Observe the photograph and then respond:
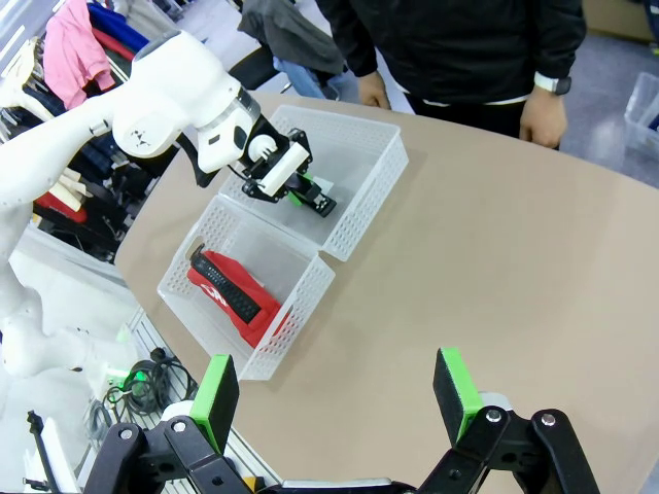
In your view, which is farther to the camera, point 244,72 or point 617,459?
point 244,72

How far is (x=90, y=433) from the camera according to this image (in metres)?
0.906

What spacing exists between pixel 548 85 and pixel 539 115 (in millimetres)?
59

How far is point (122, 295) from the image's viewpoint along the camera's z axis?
1948 millimetres

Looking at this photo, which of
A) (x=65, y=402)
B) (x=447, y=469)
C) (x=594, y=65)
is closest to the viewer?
(x=447, y=469)

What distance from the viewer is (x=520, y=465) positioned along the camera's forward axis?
8.5cm

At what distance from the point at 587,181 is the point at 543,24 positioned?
0.252m

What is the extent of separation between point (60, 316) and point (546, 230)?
210.8 cm

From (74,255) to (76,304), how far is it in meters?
0.398

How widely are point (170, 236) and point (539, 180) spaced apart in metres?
0.764

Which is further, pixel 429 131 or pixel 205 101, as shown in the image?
pixel 429 131

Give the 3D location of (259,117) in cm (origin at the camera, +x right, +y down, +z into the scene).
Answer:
(-9.7, -19.0, 49.0)

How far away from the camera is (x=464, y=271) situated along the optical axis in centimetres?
45.7

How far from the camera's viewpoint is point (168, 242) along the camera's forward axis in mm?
823

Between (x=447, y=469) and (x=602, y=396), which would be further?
(x=602, y=396)

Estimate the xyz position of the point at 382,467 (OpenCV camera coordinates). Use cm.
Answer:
(6.4, 25.9, 40.2)

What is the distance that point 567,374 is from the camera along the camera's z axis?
343 millimetres

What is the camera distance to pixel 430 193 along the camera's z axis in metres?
0.526

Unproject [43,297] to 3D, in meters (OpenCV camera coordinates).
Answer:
(-1.481, 0.223, 1.527)

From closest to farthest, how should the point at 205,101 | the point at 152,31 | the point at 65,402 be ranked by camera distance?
the point at 205,101 < the point at 65,402 < the point at 152,31

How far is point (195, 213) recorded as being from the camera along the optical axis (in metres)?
0.809

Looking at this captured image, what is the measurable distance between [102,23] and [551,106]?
192.1 cm

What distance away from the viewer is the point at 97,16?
130.1 centimetres
